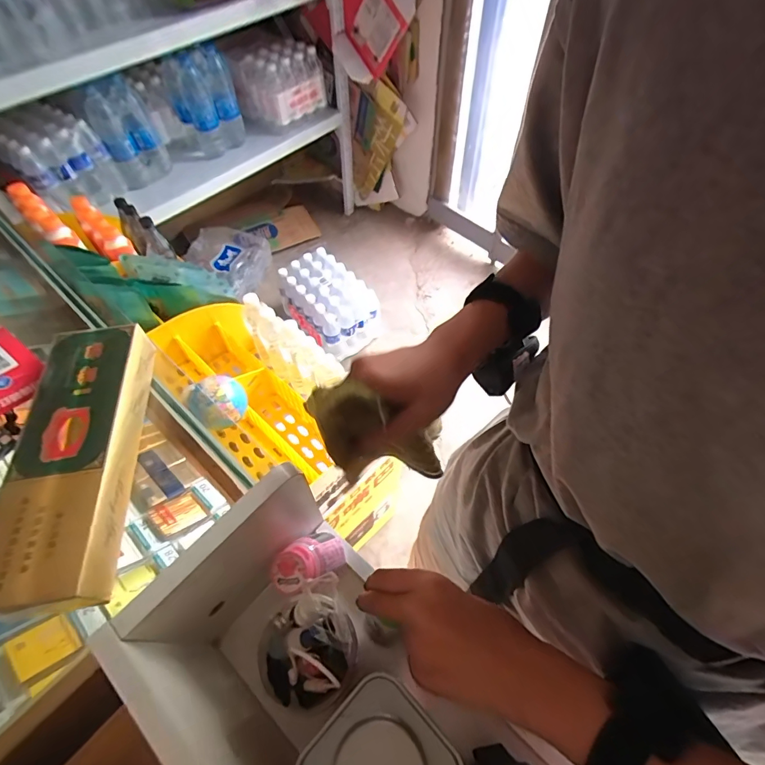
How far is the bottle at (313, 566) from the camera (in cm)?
40.1
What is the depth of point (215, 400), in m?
0.717
